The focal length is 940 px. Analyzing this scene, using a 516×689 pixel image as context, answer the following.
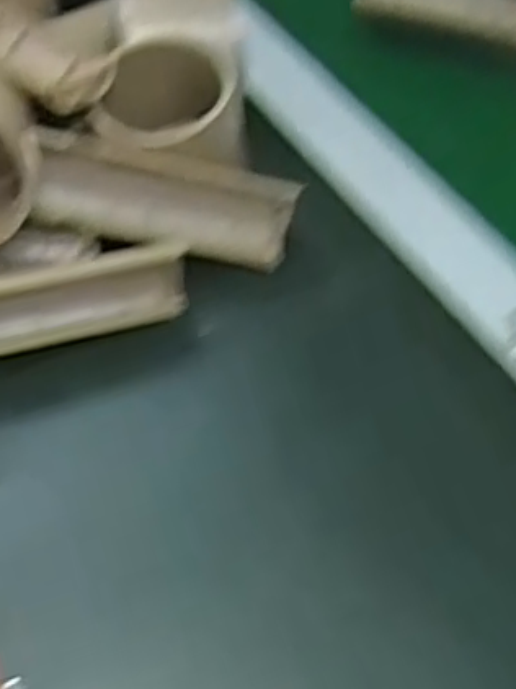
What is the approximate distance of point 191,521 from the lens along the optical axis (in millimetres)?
376

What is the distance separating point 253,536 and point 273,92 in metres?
0.23

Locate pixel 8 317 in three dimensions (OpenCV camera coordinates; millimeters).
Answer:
(-92, -10, 353)

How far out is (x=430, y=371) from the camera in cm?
37.3

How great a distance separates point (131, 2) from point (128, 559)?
0.786ft

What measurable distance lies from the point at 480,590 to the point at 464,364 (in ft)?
0.31

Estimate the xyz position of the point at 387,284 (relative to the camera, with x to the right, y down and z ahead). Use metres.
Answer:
(0.055, -0.025, 0.400)

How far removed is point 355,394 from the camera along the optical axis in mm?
373

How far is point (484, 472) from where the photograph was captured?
370 mm

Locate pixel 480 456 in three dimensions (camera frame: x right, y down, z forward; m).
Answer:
(0.088, 0.044, 0.369)

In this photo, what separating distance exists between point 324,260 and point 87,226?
3.89 inches

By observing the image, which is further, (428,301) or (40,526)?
(428,301)

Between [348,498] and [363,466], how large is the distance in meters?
0.01

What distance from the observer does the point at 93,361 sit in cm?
36.7

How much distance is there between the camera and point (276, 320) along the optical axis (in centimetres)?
38.3

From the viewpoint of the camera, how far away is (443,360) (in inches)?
14.84

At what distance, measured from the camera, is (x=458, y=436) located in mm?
368

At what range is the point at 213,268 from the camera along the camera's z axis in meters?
0.39

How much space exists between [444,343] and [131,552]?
15.2 centimetres
